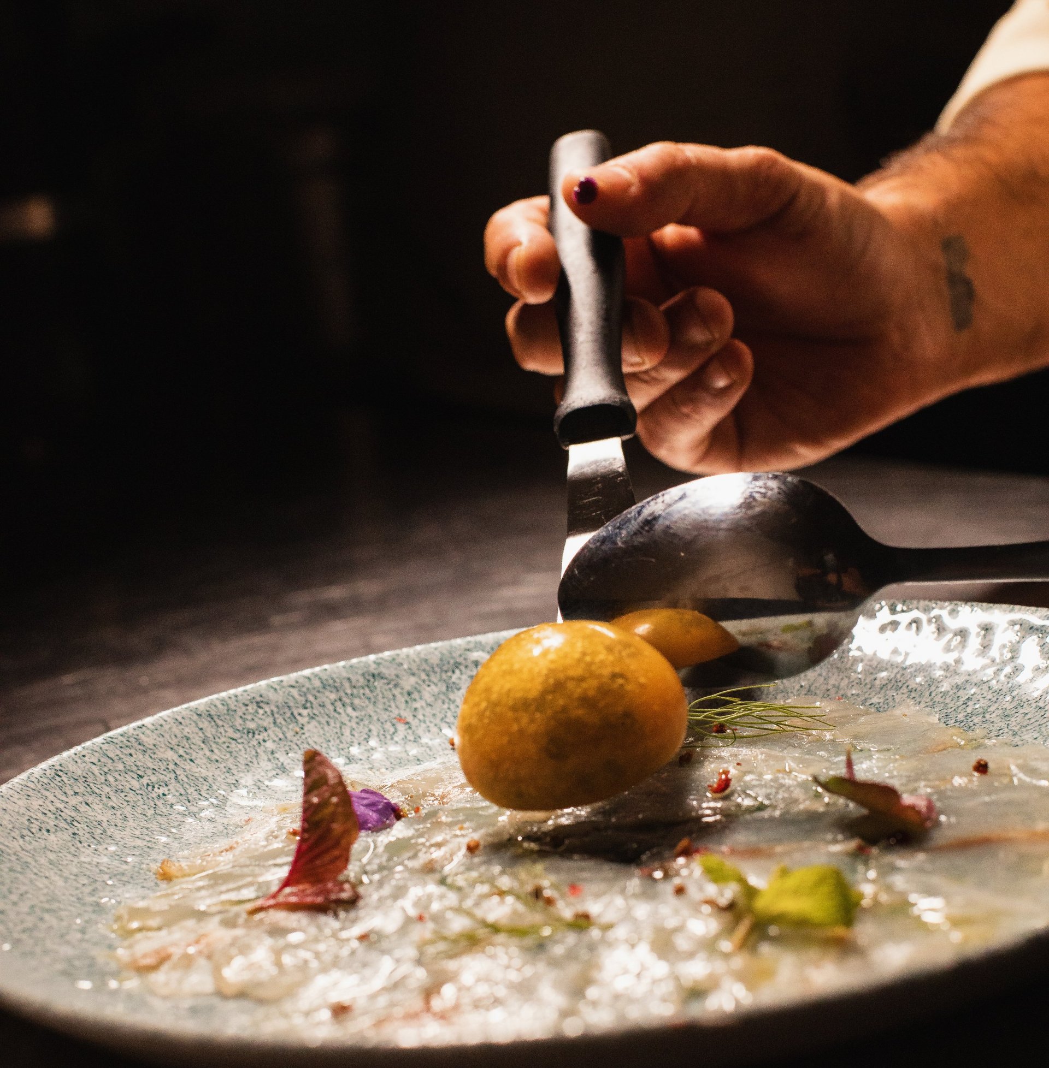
Question: How far is the yellow sphere of food near column 570, row 716 away from the offset spatula near column 589, row 351? Reply in plain English.
Answer: About 176 mm apart.

Question: how long is the green leaf garnish near column 787, row 898
Reply in plain English.
Answer: Around 33 mm, longest side.

Question: Distance between the green leaf garnish near column 787, row 898 and the red leaf garnish near column 318, row 843 please
Reply in plain English.
Answer: That's roughly 120 mm.

Question: How much jaw opening does the yellow sphere of food near column 570, row 716 require? Reply in plain English.
Answer: Just about 60 mm.

Question: I want to know how far the green leaf garnish near column 787, row 898 is from the camera. Reply in plain English.
Answer: Depth: 364 mm.

